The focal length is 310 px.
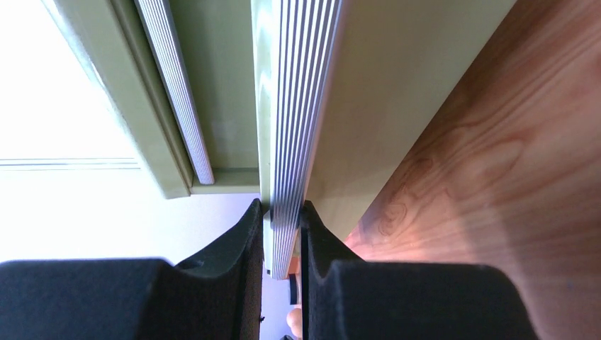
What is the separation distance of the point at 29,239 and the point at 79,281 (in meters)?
1.10

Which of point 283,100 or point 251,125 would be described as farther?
point 251,125

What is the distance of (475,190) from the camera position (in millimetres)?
114

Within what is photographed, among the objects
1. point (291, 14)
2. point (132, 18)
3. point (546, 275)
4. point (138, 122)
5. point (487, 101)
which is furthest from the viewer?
point (138, 122)

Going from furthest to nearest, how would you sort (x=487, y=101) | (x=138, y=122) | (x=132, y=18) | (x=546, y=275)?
1. (x=138, y=122)
2. (x=132, y=18)
3. (x=487, y=101)
4. (x=546, y=275)

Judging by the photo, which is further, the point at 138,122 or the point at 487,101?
the point at 138,122

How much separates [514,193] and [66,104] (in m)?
0.90

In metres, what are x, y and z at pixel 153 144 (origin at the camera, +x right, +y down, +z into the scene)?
(-0.102, -0.016, 0.214)

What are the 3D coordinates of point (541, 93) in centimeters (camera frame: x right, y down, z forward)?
(7.0, -2.1, 8.7)

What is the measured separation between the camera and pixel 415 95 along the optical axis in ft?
0.32

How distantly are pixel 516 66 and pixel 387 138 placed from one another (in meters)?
0.04

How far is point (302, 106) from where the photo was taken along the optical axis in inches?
3.12

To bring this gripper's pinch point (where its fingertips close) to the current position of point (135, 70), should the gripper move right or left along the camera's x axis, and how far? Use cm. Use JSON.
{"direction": "left", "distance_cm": 8.1}

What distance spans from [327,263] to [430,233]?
9.1 centimetres

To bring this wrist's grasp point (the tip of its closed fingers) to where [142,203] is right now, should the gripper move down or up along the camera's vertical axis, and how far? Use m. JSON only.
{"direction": "down", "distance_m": 0.086}

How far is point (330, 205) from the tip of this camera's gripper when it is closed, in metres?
0.02

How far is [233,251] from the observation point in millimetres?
84

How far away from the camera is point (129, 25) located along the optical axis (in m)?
0.14

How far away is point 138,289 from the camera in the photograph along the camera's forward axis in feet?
0.11

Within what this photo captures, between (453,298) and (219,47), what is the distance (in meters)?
0.18

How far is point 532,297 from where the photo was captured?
0.297ft

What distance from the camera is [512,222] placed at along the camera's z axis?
0.10m

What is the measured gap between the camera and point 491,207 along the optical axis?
0.349 ft

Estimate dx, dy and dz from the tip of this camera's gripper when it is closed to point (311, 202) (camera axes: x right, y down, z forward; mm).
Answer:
(12, -4, -11)

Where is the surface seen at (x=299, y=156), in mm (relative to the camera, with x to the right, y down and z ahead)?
(1, -4, 97)

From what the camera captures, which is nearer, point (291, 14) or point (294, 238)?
point (291, 14)

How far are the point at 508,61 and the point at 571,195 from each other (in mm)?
46
